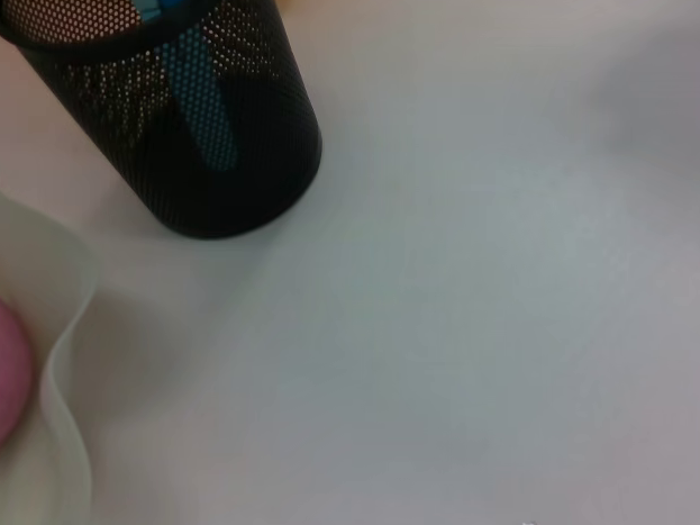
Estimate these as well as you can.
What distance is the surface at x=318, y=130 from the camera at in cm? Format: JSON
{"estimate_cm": 28.1}
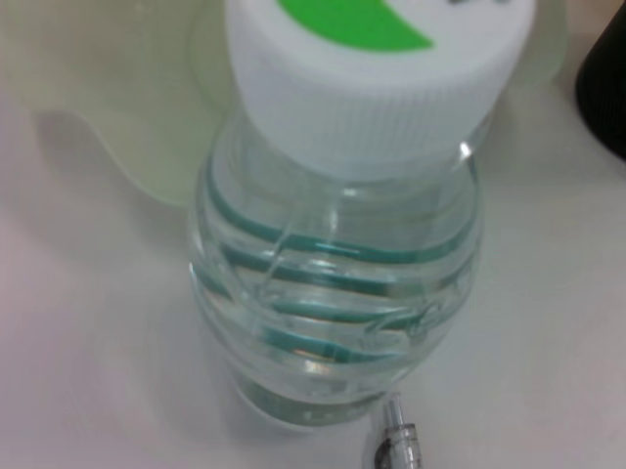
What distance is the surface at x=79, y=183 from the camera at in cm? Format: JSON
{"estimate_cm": 25.4}
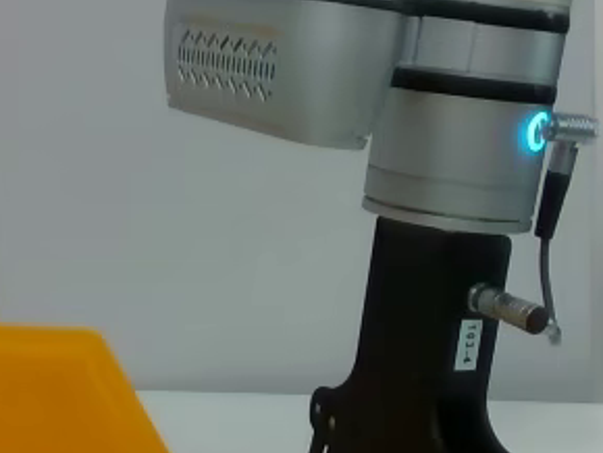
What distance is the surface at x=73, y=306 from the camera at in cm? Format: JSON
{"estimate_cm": 85.2}
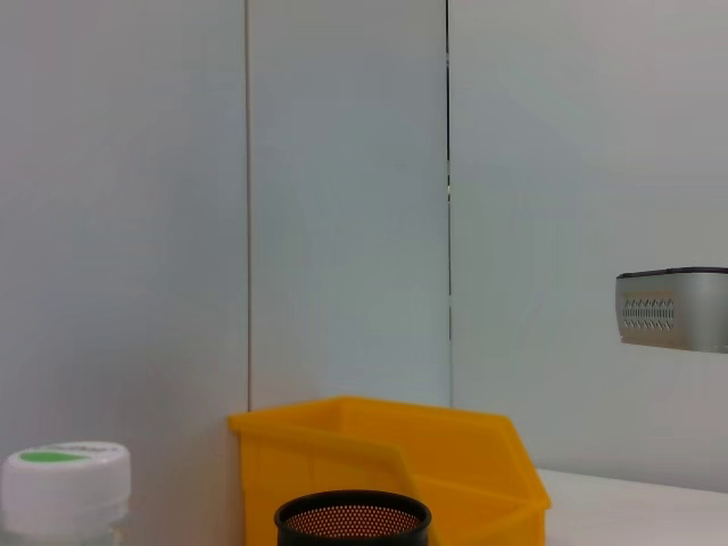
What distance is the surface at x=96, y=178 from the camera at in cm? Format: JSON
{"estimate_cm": 47.2}
